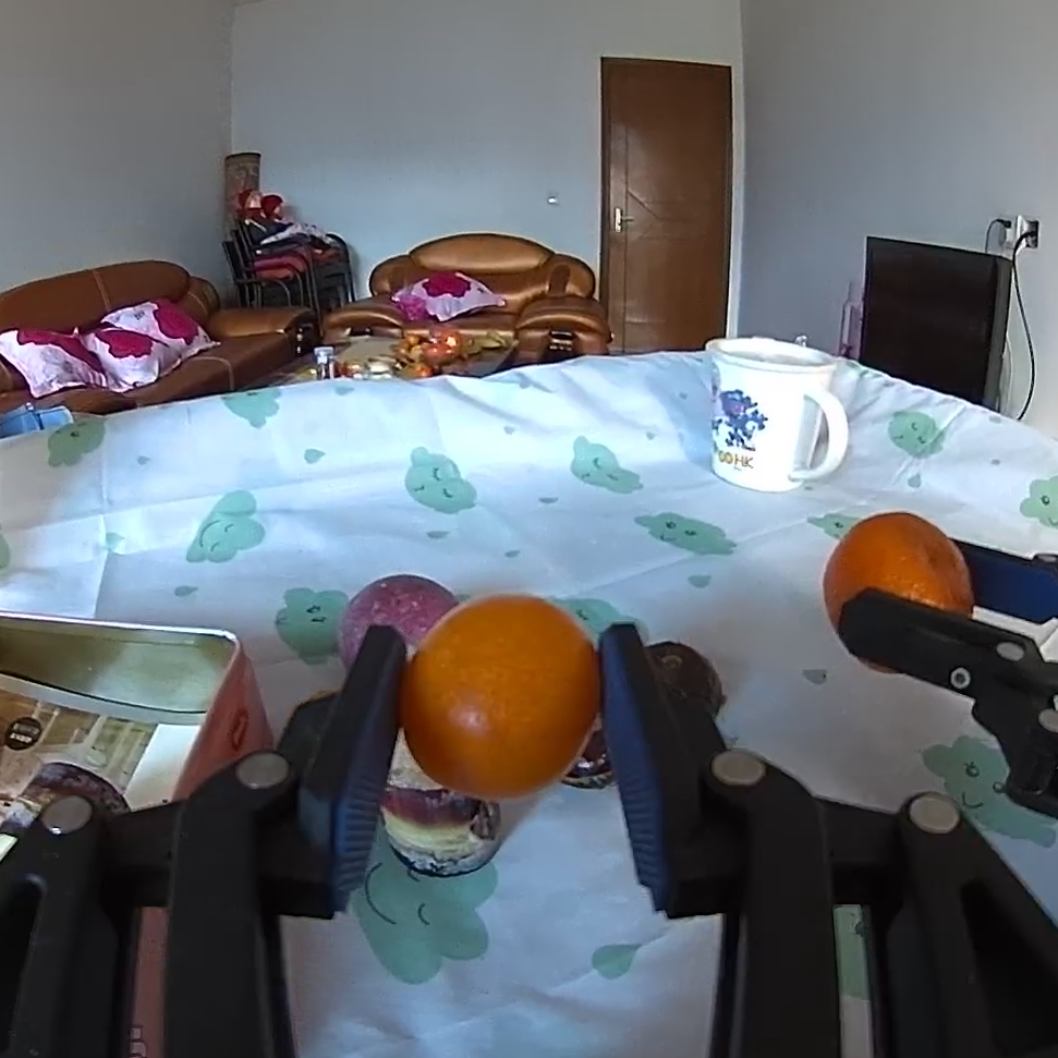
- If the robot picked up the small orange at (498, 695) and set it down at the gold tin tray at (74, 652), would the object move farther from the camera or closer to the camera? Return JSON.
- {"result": "farther"}
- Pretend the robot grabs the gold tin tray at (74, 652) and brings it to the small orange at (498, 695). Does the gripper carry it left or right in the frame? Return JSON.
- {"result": "right"}
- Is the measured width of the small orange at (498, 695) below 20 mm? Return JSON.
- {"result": false}
